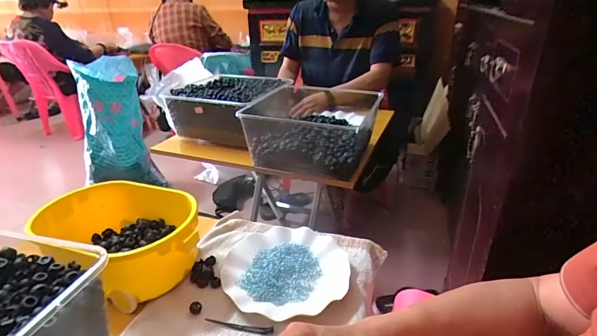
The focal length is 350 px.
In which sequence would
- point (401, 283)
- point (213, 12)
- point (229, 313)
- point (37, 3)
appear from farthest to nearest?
point (213, 12), point (37, 3), point (401, 283), point (229, 313)

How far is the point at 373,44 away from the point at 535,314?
124.0 centimetres

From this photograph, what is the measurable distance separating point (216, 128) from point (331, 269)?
0.649 m

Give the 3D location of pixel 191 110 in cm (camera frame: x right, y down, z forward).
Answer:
(-29.7, -16.1, 98.0)

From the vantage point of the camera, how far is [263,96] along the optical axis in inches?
39.11

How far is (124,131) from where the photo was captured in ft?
5.057

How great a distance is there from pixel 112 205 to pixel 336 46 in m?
1.085

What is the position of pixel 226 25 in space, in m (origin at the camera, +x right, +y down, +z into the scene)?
(-0.553, -1.085, 2.685)

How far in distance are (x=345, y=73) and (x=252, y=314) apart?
4.302 ft

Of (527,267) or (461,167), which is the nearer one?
(527,267)

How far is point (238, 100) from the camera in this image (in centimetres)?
94.6

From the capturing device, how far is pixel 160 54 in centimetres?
208.1

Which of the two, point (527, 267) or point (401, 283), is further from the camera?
point (401, 283)

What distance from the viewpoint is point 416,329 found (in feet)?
1.162

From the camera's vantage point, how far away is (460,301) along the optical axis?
390 millimetres

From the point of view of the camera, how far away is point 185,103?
3.176 feet

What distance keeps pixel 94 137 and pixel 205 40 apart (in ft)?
3.319

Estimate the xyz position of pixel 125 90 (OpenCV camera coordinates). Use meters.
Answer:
(-0.737, -0.328, 1.498)

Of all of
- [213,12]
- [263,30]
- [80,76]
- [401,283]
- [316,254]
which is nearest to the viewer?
[316,254]

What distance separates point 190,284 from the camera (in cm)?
51.3

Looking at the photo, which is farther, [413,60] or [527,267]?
[413,60]

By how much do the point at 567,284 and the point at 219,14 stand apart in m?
2.738

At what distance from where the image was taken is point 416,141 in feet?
5.729
